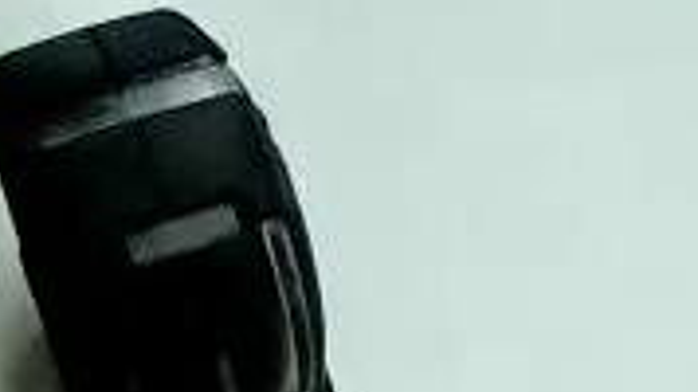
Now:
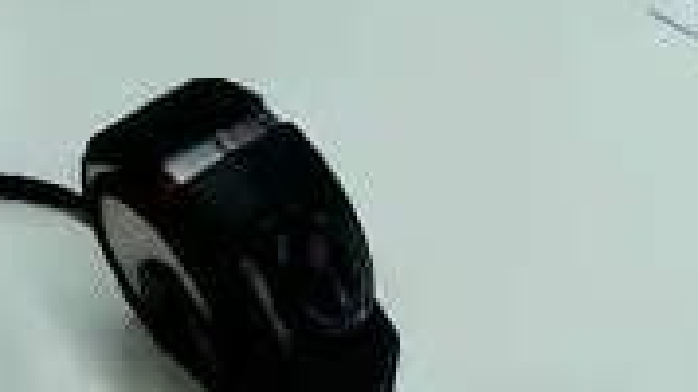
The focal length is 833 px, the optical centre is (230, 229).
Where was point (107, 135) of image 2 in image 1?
[21, 58]
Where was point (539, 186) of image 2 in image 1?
[636, 270]
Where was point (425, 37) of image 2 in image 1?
[552, 45]
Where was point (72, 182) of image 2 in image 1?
hidden
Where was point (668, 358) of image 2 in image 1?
out of view
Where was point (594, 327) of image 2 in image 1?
out of view
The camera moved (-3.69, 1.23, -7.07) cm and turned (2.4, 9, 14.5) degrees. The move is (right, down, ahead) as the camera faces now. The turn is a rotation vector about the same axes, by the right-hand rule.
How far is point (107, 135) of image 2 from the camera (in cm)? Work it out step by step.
Match in image 1: (21, 58)
Lens distortion: too large to triangulate
Depth ≈ 21.5 cm
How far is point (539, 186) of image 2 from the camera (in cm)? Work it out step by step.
Match in image 1: (636, 270)
Lens distortion: too large to triangulate
Depth ≈ 29.1 cm
